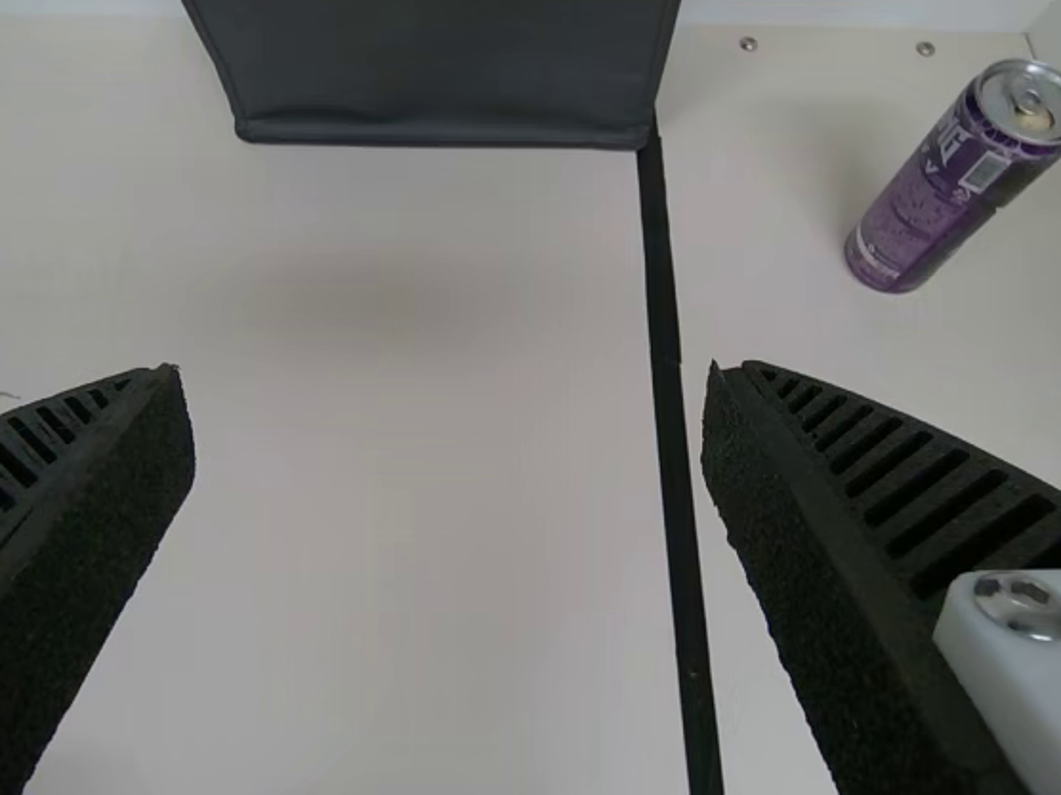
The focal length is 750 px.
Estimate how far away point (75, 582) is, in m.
0.08
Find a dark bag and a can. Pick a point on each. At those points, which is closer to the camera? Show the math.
Dark bag: at (367, 12), depth: about 44.5 cm
Can: at (1019, 117), depth: about 36.9 cm
Depths: 36.9 < 44.5
Answer: can
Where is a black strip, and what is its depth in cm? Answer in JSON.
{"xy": [705, 727], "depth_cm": 38.3}
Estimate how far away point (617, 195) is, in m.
0.53
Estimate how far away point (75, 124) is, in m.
0.55
